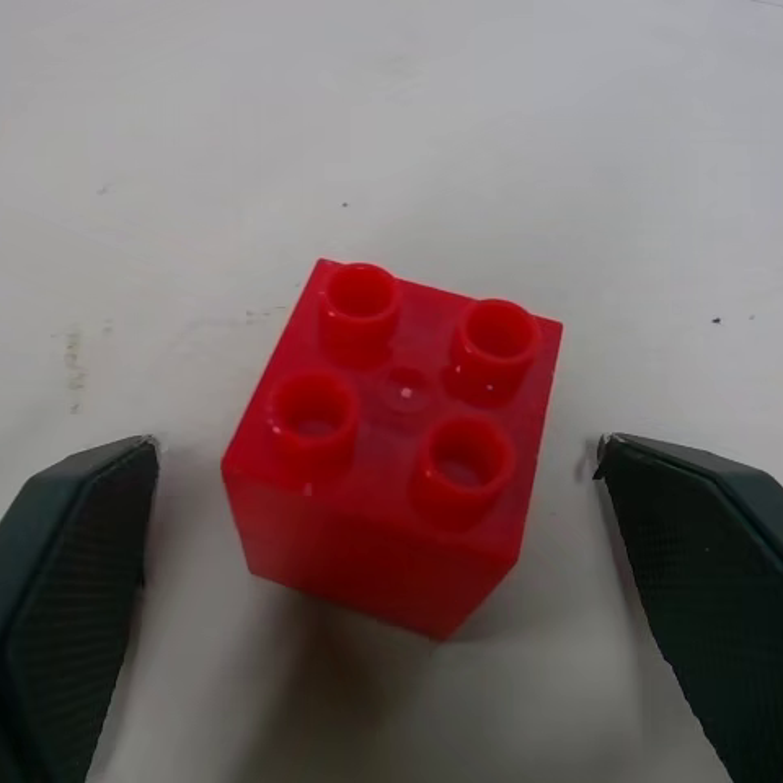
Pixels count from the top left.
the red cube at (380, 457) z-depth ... 7.1 centimetres
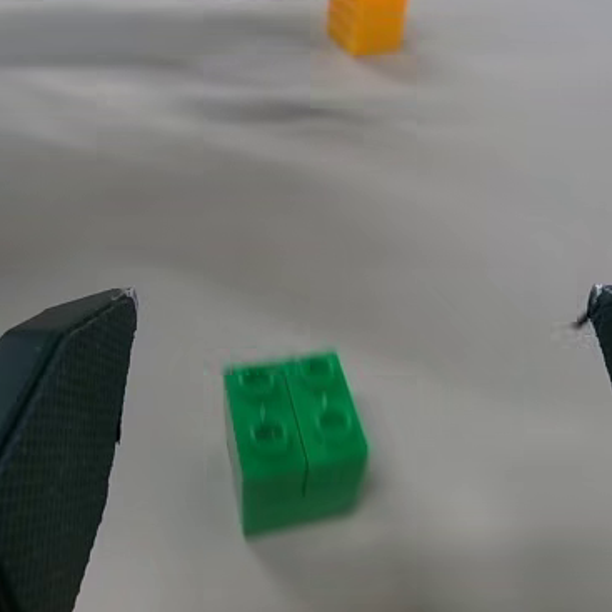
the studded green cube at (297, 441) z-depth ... 15.7 centimetres
